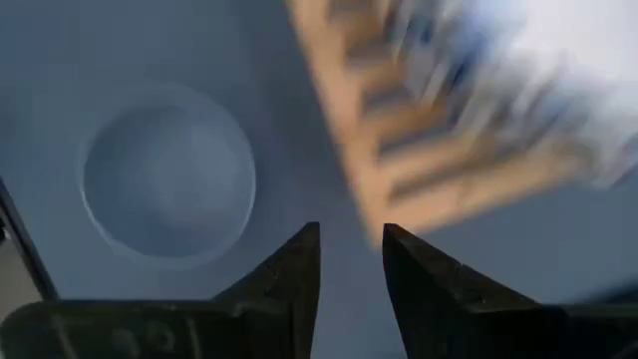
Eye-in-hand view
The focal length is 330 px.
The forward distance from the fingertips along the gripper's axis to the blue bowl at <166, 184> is 228 mm.
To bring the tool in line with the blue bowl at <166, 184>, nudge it left.
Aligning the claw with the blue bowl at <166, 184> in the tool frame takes 177 mm left and 69 mm down.
